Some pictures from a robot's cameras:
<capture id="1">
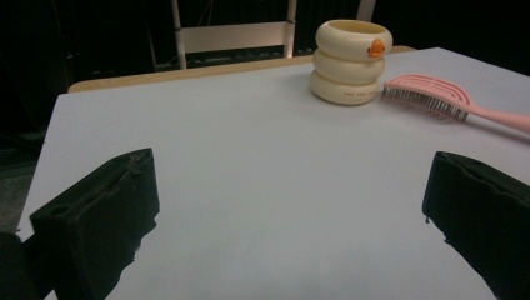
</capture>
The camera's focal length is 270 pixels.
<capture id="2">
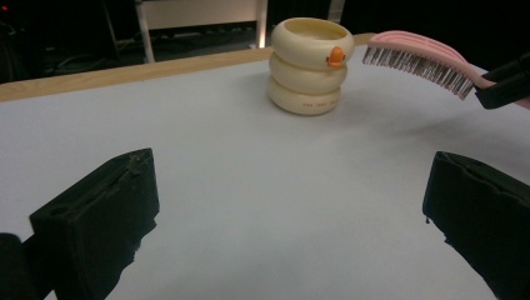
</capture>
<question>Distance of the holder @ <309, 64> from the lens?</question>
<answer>~0.311m</answer>
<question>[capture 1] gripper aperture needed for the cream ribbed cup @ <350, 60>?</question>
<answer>~0.099m</answer>
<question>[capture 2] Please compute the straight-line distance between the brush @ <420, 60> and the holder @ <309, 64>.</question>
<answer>~0.115m</answer>
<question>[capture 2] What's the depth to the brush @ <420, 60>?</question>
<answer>~0.280m</answer>
